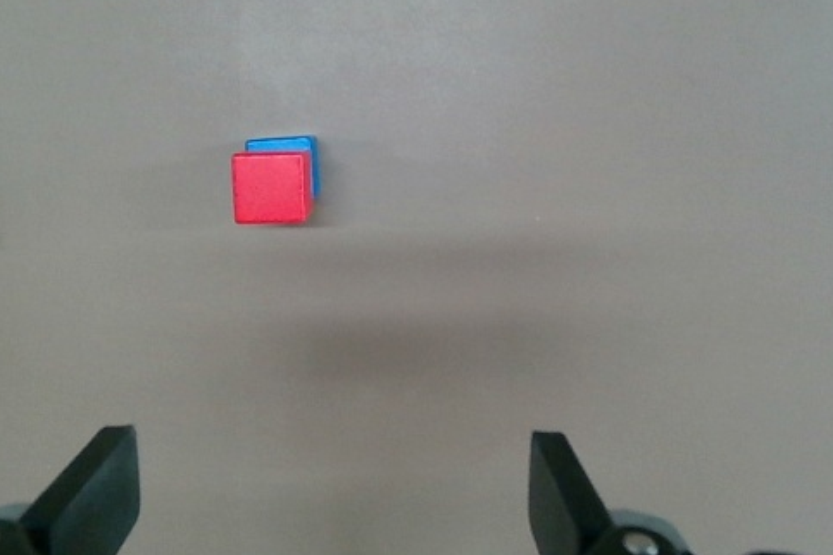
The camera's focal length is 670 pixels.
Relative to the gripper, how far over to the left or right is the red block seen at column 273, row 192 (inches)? Left: 2.5 in
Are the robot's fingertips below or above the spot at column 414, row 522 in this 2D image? Above
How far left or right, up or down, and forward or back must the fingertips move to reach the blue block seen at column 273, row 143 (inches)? Left: 2.7 in, up: 2.5 in and forward: 13.8 in
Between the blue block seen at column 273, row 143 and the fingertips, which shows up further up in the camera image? The blue block seen at column 273, row 143
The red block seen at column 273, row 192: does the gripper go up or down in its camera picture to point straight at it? Up
